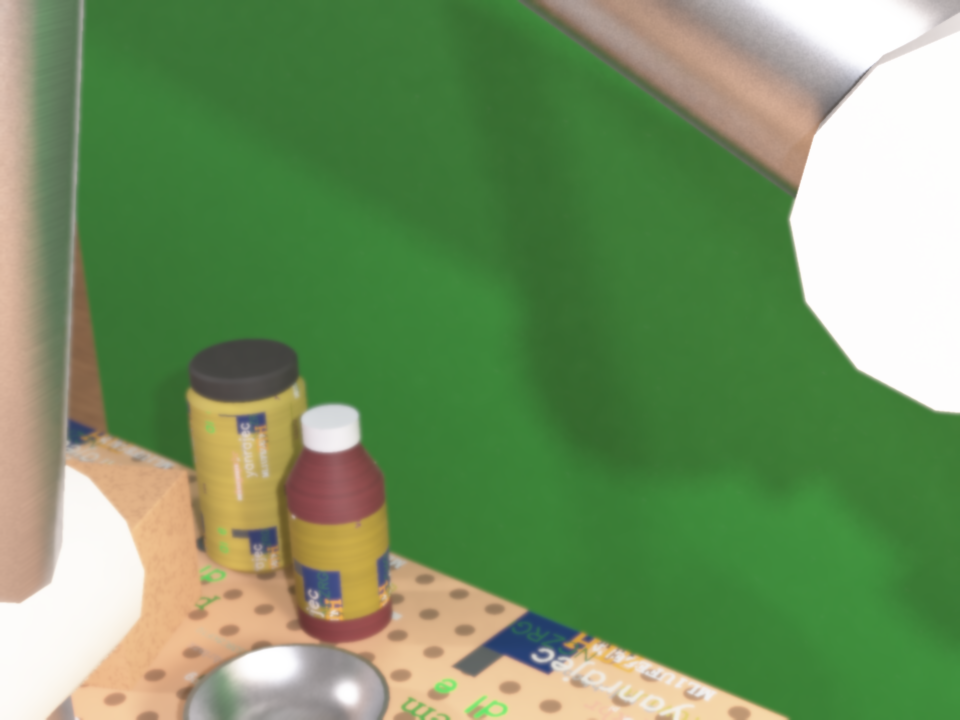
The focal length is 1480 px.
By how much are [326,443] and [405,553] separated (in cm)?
35.8

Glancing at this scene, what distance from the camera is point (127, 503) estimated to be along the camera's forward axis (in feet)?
2.59

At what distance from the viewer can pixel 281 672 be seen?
0.76 m

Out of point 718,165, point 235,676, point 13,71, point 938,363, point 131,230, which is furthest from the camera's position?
point 131,230

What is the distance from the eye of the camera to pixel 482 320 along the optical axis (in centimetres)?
98.2

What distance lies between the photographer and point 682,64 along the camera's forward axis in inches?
14.68

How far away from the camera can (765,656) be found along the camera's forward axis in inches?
36.23

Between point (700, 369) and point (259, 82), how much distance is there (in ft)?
1.27

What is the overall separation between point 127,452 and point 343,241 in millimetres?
210

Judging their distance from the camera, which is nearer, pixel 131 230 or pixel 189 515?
pixel 189 515

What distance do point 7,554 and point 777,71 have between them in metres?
0.30

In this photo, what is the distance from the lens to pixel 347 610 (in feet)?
2.62

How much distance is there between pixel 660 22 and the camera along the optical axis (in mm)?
366

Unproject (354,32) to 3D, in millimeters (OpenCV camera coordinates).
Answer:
(-82, -214, 970)

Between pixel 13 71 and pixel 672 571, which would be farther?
pixel 672 571

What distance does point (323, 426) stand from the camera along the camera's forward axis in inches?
30.39

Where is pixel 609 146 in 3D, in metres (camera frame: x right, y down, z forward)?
(0.076, -0.125, 0.868)

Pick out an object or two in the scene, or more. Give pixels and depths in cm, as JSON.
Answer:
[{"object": "jar", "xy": [246, 449], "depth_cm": 83.6}]
